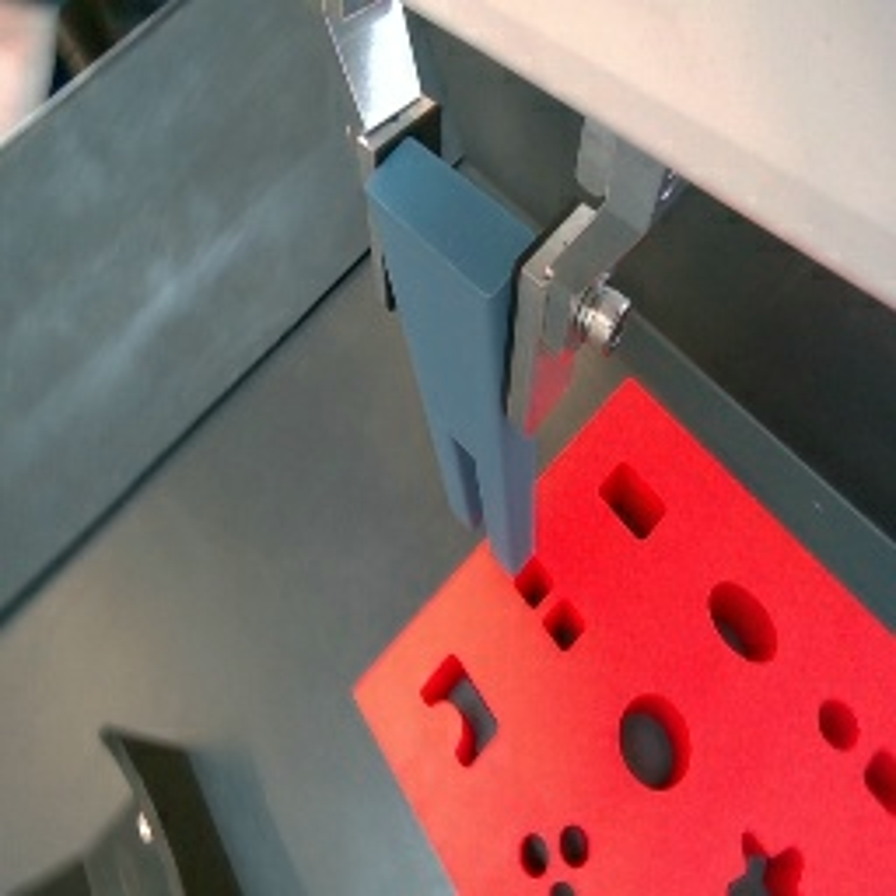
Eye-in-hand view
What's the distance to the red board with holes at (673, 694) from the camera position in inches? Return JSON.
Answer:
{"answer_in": 11.1}
